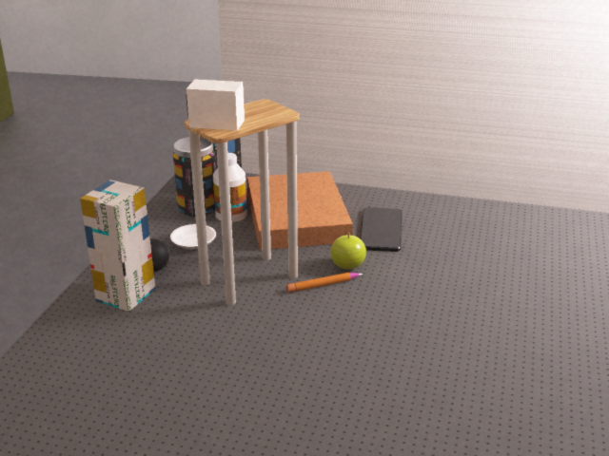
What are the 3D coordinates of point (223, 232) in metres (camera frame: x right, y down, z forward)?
(-0.123, 0.006, 1.243)

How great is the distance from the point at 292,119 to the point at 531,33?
2.478ft

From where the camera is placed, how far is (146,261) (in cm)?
130.3

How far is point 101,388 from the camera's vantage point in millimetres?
1129

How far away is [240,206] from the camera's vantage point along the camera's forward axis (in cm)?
154.1

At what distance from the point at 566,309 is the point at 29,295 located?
178.0 cm

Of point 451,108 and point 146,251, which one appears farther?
point 451,108

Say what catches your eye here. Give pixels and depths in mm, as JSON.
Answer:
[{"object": "block", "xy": [215, 104], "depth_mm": 1174}, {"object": "bowl", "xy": [188, 237], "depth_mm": 1490}]

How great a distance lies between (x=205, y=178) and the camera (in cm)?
153.0

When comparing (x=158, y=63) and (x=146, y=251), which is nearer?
(x=146, y=251)

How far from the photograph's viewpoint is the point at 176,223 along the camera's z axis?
5.065 ft

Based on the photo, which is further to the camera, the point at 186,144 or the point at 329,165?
the point at 329,165

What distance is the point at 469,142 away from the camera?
6.208ft

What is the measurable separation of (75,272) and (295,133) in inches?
63.60

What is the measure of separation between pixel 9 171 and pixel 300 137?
5.910 ft

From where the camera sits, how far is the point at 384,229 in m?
1.503

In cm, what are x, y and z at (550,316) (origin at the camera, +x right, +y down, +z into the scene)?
(38.1, 13.8, 127.3)

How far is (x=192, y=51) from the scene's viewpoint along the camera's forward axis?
4.239m
